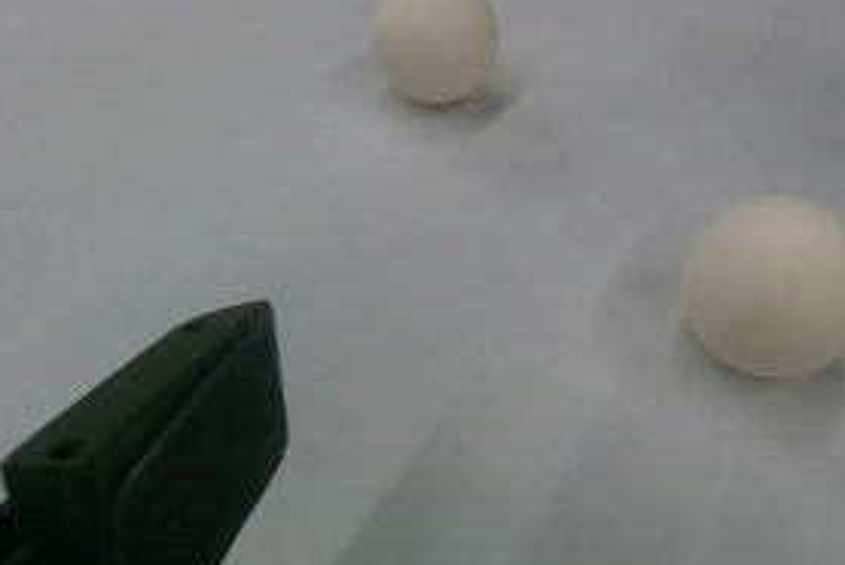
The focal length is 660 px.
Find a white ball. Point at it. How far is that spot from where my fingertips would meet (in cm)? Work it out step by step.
Where the fingertips would meet: at (578, 328), depth ≈ 11.4 cm
White ball: at (779, 276), depth ≈ 13.1 cm
Ahead = object depth − fingertip depth = 13.1 − 11.4 = 1.7 cm
Right of the fingertips ≈ 4.1 cm
Down from the fingertips ≈ -0.9 cm
Total distance = √(ahead² + right² + down²) = √(1.7² + 4.1² + (-0.9)²) = 4.5 cm
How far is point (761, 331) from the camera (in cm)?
13.5
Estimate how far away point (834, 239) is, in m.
0.132
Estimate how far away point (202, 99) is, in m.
0.213
